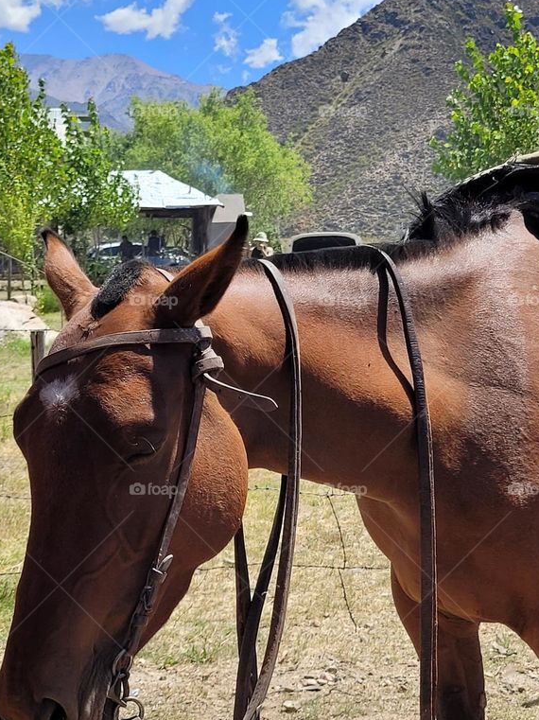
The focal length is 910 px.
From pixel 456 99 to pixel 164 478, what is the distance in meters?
22.0

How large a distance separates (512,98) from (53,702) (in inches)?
743

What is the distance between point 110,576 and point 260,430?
0.50m

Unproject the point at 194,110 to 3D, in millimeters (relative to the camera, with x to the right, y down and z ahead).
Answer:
(-5258, -17603, 67029)

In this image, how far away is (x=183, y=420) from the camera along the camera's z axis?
6.23 ft

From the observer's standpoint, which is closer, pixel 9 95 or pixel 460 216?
pixel 460 216

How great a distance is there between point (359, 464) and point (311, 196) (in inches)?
2741

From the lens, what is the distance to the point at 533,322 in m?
2.39

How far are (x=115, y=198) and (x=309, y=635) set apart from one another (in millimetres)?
26119

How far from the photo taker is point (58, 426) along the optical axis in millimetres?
1812

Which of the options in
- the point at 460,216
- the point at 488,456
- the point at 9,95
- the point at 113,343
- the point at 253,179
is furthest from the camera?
the point at 253,179

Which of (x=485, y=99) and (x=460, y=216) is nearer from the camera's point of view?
(x=460, y=216)

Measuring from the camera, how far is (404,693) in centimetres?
484

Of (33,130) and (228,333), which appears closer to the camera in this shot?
(228,333)

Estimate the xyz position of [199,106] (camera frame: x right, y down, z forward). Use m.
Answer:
(-4.96, -17.99, 67.48)

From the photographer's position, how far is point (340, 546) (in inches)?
287

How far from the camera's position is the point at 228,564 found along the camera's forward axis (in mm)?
6931

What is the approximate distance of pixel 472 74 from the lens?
70.4 ft

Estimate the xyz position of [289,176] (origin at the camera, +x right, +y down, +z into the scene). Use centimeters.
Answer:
(144, -1245, 6375)

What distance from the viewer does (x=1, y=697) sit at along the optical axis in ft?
5.91

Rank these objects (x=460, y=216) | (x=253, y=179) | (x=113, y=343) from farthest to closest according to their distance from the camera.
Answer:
1. (x=253, y=179)
2. (x=460, y=216)
3. (x=113, y=343)

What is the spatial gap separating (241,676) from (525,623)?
755 mm

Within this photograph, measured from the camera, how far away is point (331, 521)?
7.99 m
